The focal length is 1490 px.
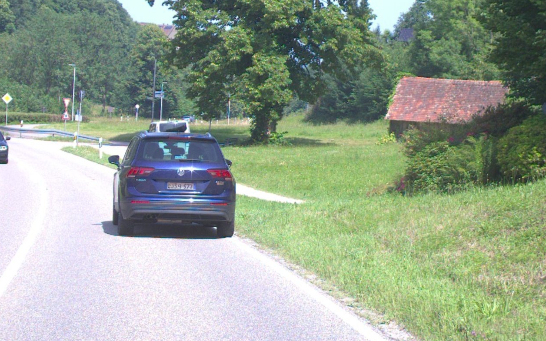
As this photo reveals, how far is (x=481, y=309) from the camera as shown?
12064 millimetres

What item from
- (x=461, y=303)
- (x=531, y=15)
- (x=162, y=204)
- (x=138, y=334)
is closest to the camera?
(x=138, y=334)

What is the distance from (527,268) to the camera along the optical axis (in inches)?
558

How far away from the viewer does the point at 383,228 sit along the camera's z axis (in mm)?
19654

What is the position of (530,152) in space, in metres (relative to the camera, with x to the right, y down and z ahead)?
(4.95, -0.34, 28.79)

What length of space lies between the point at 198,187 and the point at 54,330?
10.3 meters

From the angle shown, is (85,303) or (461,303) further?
(85,303)

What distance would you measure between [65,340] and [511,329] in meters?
3.36

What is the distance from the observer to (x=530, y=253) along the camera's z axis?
1493 centimetres

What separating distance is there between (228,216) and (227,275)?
5074 mm

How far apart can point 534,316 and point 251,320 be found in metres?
2.48

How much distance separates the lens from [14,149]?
206 ft

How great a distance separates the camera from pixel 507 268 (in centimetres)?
1432

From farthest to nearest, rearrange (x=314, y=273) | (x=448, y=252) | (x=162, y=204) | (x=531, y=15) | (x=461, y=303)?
(x=531, y=15), (x=162, y=204), (x=314, y=273), (x=448, y=252), (x=461, y=303)

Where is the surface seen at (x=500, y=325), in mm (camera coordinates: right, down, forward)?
(1733, 1173, 11400)

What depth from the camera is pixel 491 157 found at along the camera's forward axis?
2956 centimetres

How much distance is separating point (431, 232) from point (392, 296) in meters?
4.23

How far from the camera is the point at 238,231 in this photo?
73.3 ft

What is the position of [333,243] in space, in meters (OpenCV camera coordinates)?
(0.79, 0.94, 19.42)

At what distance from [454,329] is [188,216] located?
34.4 feet

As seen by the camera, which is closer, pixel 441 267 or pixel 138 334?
pixel 138 334

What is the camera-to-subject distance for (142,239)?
22.3 m

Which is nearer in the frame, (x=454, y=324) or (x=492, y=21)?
(x=454, y=324)
